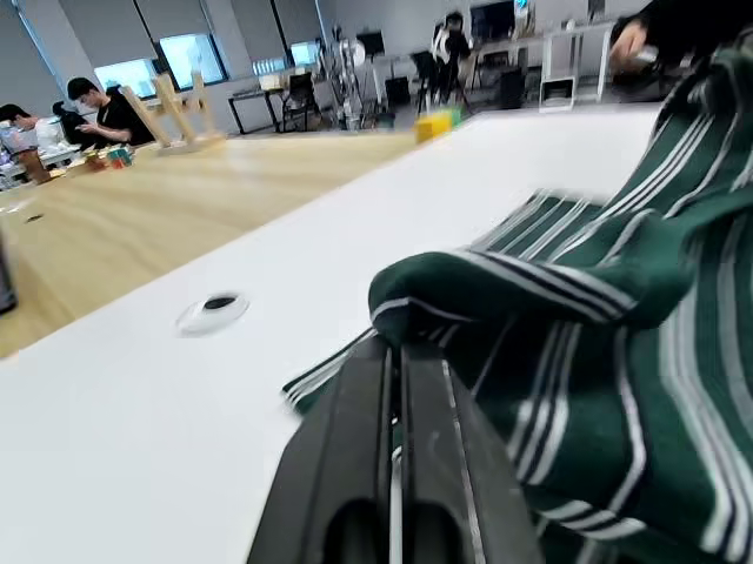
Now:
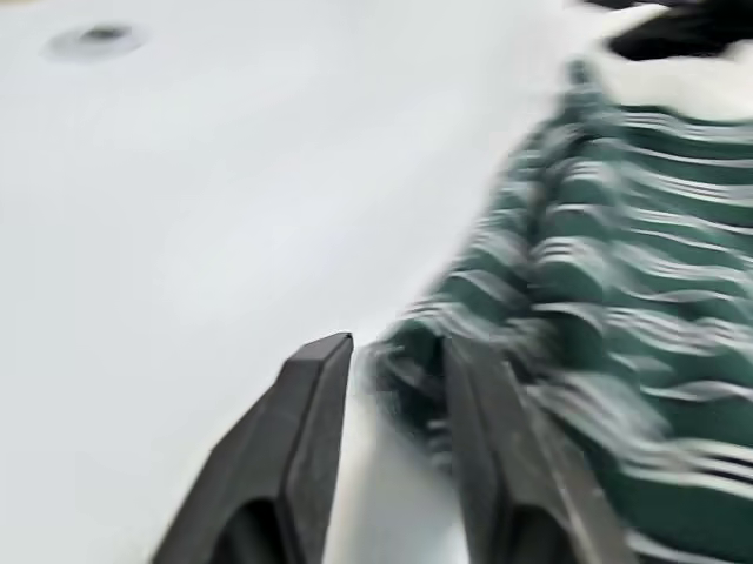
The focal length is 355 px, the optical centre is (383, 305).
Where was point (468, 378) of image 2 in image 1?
on the gripper
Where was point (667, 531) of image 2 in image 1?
on the gripper
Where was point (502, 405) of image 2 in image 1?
on the gripper
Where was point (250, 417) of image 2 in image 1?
on the gripper
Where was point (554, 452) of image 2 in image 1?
on the gripper
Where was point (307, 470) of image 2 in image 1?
on the gripper
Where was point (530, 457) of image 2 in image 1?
on the gripper
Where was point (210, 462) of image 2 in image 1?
on the gripper
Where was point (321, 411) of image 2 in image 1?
on the gripper
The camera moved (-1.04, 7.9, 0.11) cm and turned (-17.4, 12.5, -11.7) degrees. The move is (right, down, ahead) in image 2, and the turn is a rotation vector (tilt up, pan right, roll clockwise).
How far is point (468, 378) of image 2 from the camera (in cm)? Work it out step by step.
Match in image 1: it moves with the camera, so can't triangulate
Estimated depth ≈ 6.6 cm
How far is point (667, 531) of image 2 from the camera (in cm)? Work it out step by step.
Match in image 1: it moves with the camera, so can't triangulate
Estimated depth ≈ 6.8 cm
